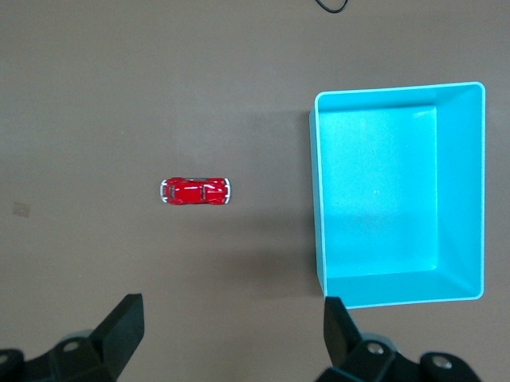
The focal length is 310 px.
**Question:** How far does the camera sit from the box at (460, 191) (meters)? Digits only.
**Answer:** 0.485

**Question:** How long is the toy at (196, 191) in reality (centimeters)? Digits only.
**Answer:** 12.4

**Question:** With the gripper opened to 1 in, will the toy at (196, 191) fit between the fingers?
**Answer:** No

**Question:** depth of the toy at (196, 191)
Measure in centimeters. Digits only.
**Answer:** 51.6

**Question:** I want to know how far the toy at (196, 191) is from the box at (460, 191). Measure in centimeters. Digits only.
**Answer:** 42.6

